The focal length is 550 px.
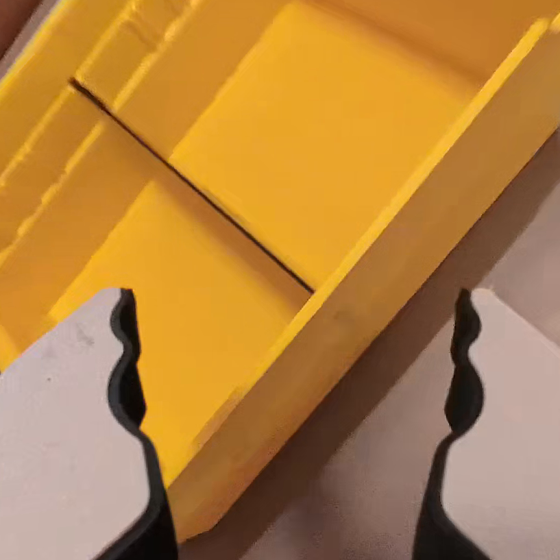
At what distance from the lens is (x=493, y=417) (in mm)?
85

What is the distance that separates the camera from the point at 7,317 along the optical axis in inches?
13.14

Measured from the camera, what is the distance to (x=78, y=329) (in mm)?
109

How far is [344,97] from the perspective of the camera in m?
0.317

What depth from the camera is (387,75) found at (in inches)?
12.14
